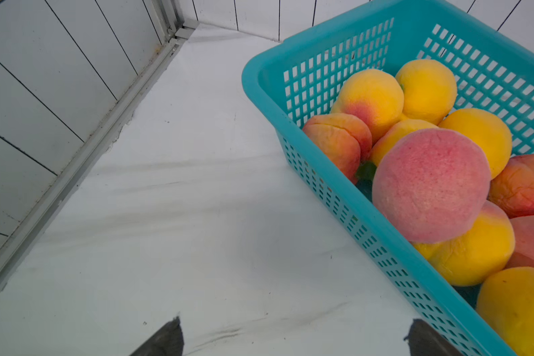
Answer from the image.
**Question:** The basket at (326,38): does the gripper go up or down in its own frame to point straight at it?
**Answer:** up

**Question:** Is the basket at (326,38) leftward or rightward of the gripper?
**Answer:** right

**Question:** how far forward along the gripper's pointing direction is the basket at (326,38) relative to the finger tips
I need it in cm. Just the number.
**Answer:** 20.2

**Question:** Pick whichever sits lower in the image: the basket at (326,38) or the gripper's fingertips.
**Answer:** the gripper's fingertips

